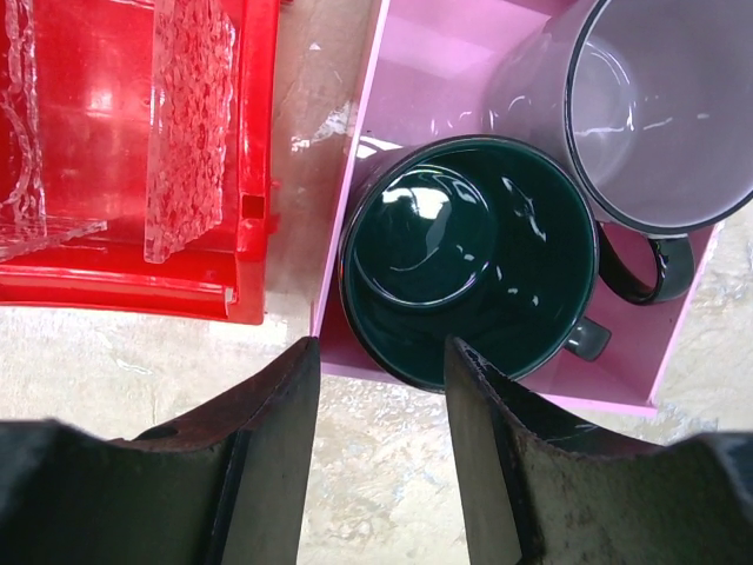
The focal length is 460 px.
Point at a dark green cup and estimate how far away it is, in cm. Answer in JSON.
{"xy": [468, 241], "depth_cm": 21.4}
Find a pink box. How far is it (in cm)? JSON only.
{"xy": [438, 50], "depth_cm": 21.4}
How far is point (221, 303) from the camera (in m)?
0.191
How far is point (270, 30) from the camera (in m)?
0.137
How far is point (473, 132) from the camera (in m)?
0.226
